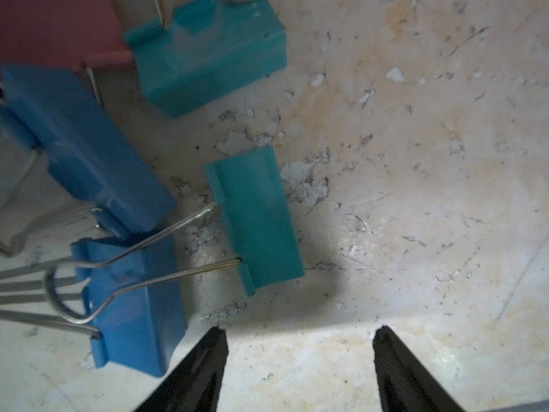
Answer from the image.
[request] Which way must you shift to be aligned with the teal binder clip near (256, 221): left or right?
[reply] left
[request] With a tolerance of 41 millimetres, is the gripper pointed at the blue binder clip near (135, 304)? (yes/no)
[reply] no
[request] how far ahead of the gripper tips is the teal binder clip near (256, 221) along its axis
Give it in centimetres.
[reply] 2.0
